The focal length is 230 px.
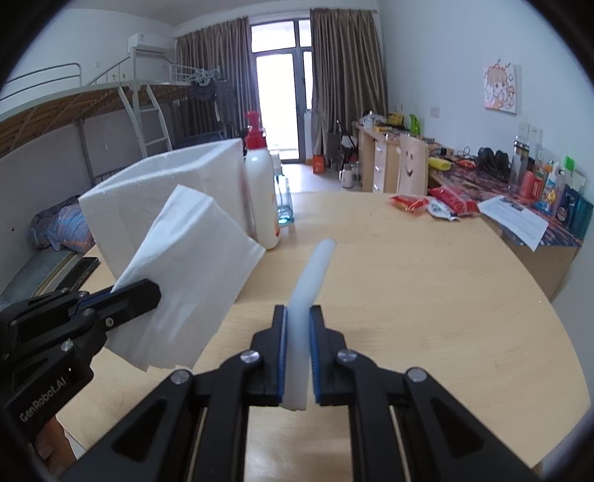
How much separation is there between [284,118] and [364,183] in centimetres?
185.2

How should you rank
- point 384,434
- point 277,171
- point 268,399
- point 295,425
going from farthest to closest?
point 277,171
point 295,425
point 268,399
point 384,434

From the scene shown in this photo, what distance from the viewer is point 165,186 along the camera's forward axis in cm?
17.2

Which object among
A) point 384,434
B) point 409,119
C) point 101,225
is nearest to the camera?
point 384,434

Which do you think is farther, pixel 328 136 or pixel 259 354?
pixel 328 136

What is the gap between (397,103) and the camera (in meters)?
2.385

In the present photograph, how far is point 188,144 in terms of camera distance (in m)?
2.928

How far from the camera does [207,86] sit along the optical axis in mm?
2191

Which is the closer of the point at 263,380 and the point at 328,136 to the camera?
the point at 263,380

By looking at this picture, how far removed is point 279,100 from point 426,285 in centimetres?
372.1

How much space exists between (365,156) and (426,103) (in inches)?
35.06

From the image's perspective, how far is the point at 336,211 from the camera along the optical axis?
43.8 centimetres

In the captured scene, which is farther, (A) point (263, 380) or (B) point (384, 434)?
(A) point (263, 380)

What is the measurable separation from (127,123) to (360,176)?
308.5cm

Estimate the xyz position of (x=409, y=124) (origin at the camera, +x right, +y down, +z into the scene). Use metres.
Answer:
(1.251, -1.321, 2.119)

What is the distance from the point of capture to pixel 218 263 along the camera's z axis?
141 millimetres

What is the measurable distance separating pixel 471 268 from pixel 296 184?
2633 mm

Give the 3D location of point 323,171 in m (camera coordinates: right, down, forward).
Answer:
(0.370, -0.970, 3.112)

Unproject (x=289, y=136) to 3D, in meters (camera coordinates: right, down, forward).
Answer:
(-0.127, -1.705, 3.471)

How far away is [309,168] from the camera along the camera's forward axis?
131.17 inches

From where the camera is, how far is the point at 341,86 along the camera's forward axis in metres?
2.774

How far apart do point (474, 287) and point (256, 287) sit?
293mm

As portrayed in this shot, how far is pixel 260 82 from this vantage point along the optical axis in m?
2.997
